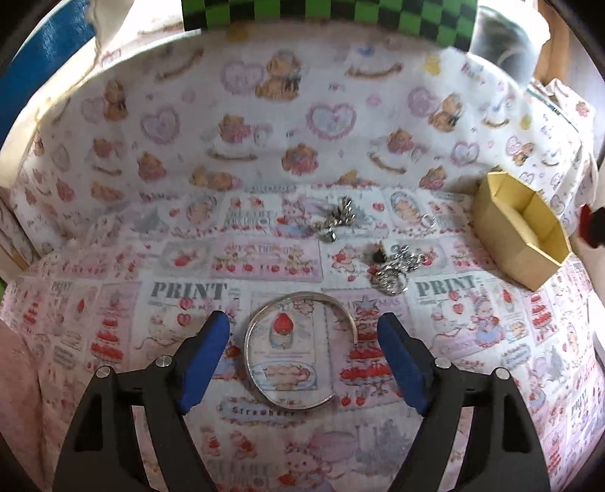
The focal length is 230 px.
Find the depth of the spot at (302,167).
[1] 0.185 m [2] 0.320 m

[1] 0.185 m

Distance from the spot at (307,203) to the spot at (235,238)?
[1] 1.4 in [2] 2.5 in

[2] 2.5 in

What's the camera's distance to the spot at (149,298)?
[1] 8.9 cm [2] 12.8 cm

[2] 12.8 cm

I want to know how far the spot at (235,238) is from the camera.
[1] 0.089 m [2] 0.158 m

[2] 0.158 m

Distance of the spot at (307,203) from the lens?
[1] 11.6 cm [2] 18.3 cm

[2] 18.3 cm

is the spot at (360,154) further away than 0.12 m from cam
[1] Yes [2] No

[1] Yes

